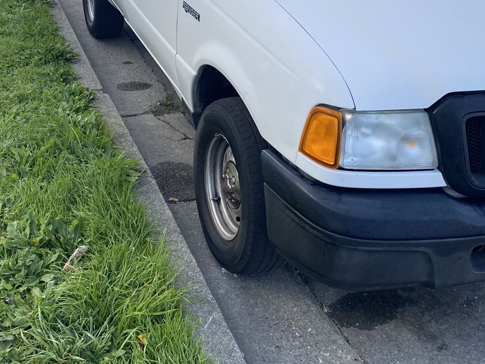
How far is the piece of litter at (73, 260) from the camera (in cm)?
280.1
